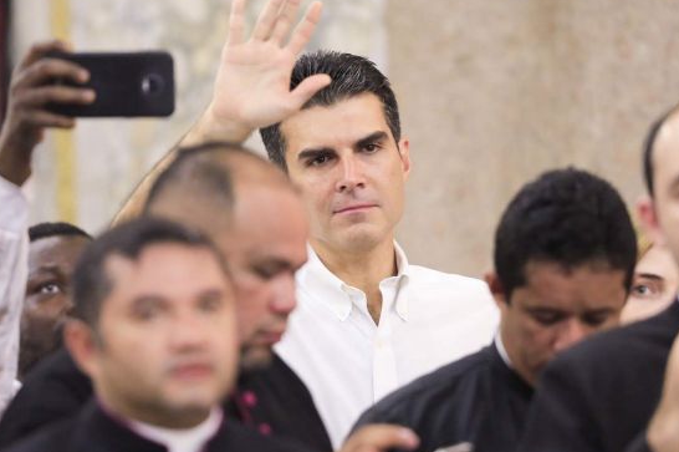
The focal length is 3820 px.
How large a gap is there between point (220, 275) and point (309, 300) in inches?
106

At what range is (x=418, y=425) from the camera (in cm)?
660

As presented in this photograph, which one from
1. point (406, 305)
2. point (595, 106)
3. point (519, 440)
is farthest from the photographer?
point (595, 106)

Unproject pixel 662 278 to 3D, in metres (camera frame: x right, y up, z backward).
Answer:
(0.71, -0.11, -8.39)

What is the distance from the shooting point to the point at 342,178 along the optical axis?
8121 millimetres

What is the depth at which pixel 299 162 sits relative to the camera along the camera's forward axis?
832 centimetres

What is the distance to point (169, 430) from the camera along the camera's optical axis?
5437mm

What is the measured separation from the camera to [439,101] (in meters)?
11.5

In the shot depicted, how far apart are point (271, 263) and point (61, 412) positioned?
1.42 feet

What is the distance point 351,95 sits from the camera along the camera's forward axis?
8410 millimetres

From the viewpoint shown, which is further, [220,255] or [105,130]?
[105,130]

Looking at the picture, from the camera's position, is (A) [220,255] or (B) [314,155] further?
(B) [314,155]

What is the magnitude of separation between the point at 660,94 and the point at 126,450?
587 centimetres

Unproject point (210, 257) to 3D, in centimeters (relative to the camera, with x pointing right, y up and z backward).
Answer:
(-18, -4, -548)

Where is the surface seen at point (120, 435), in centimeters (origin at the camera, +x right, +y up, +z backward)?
(-31, -29, -538)

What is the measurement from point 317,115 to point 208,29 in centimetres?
322

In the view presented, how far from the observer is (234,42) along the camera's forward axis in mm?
7172

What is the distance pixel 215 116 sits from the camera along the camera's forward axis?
7.01 metres

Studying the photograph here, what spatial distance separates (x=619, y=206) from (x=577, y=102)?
15.5 feet

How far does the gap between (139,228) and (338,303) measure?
2727mm

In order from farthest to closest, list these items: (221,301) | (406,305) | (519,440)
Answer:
(406,305) > (519,440) > (221,301)

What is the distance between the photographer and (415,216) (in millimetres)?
11490

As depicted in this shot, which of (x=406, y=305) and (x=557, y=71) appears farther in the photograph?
(x=557, y=71)
